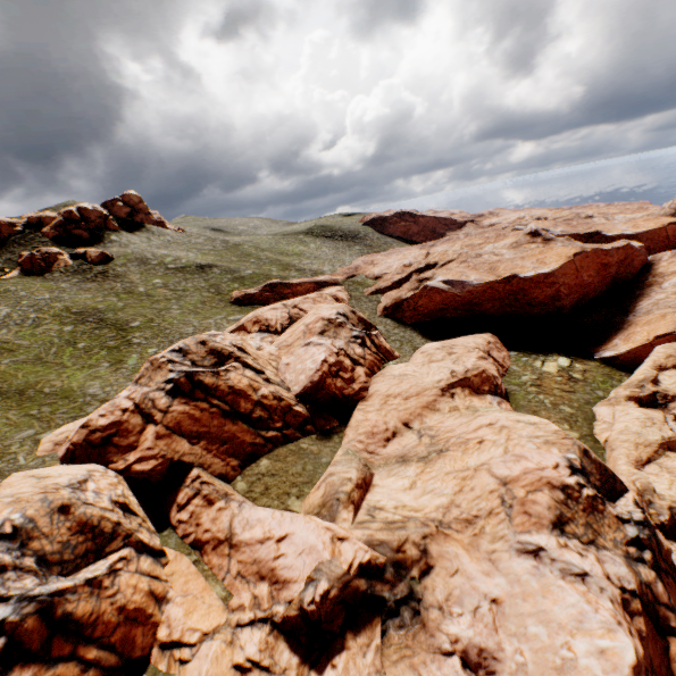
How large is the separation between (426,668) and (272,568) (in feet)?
27.8

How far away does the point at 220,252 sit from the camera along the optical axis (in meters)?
71.5

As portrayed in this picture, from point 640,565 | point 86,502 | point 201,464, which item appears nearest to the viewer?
point 640,565

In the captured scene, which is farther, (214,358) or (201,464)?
(214,358)

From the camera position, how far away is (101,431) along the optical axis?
24.3 meters

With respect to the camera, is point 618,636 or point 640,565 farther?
point 640,565

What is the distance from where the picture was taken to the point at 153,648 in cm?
1667

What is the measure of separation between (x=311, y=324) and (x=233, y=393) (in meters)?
13.5

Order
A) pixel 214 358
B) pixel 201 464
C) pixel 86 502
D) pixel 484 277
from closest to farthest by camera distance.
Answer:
pixel 86 502
pixel 201 464
pixel 214 358
pixel 484 277

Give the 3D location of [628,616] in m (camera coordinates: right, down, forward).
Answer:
(12.16, 11.64, 14.86)

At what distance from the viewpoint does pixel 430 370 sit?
35282mm

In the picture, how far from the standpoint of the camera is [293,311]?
4819cm

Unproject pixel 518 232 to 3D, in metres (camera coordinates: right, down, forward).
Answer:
(35.27, -20.54, 71.46)

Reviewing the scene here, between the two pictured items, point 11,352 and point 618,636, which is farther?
point 11,352

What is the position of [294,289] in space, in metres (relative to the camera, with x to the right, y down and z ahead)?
(-6.60, -7.44, 56.02)

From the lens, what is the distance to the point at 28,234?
62.4m

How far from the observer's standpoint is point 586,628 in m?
14.1

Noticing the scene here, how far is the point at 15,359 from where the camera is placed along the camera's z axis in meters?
36.2

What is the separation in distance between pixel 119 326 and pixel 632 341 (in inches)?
2340

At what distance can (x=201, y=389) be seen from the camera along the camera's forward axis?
2769cm

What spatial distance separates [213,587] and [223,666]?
158 inches

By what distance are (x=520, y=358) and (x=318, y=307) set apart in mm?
24389

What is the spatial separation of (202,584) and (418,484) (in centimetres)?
1375
